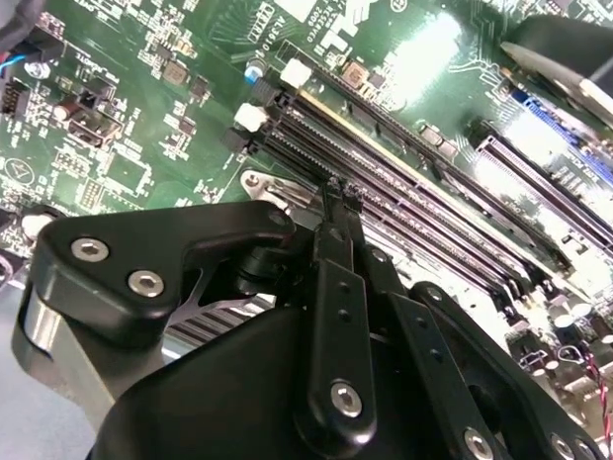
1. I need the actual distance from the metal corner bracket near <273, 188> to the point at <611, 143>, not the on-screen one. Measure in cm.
11.2 cm.
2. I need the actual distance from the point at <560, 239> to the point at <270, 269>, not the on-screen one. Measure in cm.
13.7 cm.
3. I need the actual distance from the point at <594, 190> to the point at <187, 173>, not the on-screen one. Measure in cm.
16.7 cm.
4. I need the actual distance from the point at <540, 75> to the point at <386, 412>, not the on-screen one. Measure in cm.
9.1 cm.
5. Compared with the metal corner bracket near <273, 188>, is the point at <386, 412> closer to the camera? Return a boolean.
True
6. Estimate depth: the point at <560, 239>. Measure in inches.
6.7 in.
